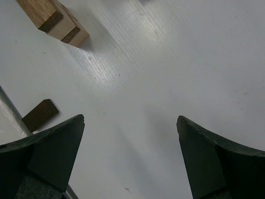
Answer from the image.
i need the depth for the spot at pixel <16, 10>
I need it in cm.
I'd estimate 27.6 cm.

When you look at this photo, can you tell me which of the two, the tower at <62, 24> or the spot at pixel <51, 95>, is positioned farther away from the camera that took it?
I'd go with the spot at pixel <51, 95>.

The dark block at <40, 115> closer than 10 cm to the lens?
No

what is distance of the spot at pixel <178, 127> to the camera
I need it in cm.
14.4 cm or so.

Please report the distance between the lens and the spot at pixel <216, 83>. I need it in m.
Estimated at 0.240 m.

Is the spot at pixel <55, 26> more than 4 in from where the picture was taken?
Yes

